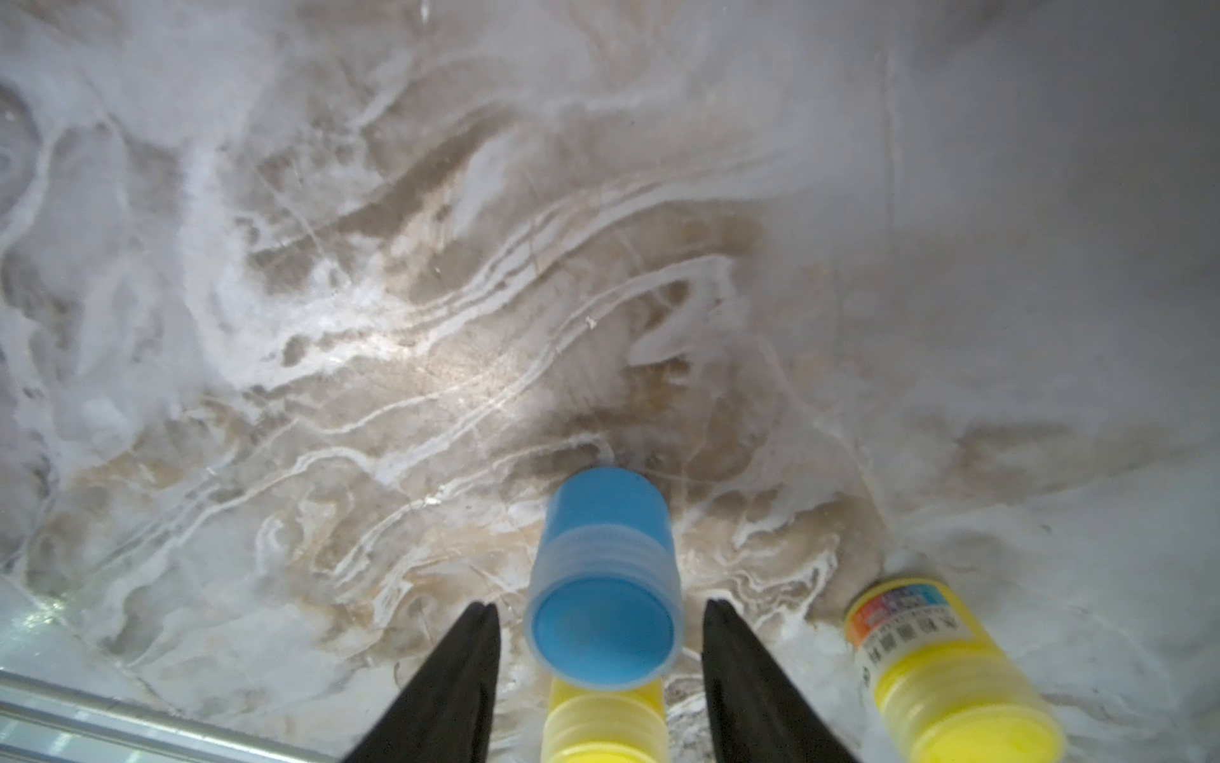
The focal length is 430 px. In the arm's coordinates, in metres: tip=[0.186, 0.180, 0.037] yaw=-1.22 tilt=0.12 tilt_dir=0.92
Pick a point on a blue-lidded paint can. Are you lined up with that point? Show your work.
Blue-lidded paint can: at (603, 610)
Spot straight below the gripper: (604, 622)
Gap right in the image ≈ -0.001 m
Gap up in the image ≈ 0.010 m
Image right, in the arm's axes = (cos(yaw), sin(yaw)) = (cos(-1.22), sin(-1.22)) = (0.344, -0.939)
Image up, in the arm's axes = (-sin(yaw), cos(yaw)) = (0.939, 0.344)
Move = gap right * image right + gap up * image up = -0.001 * (0.344, -0.939) + 0.010 * (0.939, 0.344) = (0.009, 0.004) m
New position = tip + move = (0.186, 0.180) + (0.009, 0.004) = (0.195, 0.184) m
Distance to move = sqrt(0.009^2 + 0.004^2) = 0.010 m
Lined up (within 0.02 m)? 0.010 < 0.02, so yes
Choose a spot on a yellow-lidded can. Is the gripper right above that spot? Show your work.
Yellow-lidded can: at (963, 708)
Spot straight below the gripper: (604, 622)
Gap right in the image ≈ 0.081 m
Gap up in the image ≈ -0.018 m
Image right, in the arm's axes = (cos(yaw), sin(yaw)) = (cos(-1.22), sin(-1.22)) = (0.344, -0.939)
Image up, in the arm's axes = (-sin(yaw), cos(yaw)) = (0.939, 0.344)
Move = gap right * image right + gap up * image up = 0.081 * (0.344, -0.939) + (-0.018) * (0.939, 0.344) = (0.011, -0.082) m
New position = tip + move = (0.186, 0.180) + (0.011, -0.082) = (0.197, 0.098) m
Distance to move = sqrt(0.011^2 + (-0.082)^2) = 0.083 m
Lined up (within 0.02 m)? 0.083 >= 0.02, so no
